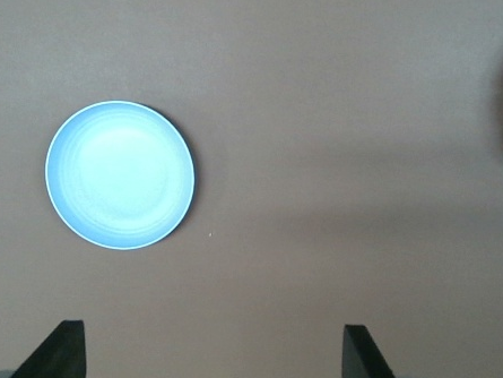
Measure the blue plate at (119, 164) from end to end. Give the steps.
Real span: about 19.8 cm
Edges: (45, 174), (193, 174)
Span in pixels = 193 - 45 = 148 px
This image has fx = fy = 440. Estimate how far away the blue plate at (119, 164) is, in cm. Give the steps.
Depth = focal length * real span / span in pixels = 440 * 19.8 / 148 = 58.9 cm
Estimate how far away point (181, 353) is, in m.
0.65
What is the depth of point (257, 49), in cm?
56.9
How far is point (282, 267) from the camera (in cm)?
62.0
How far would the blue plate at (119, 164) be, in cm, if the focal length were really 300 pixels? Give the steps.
Depth = focal length * real span / span in pixels = 300 * 19.8 / 148 = 40.1 cm
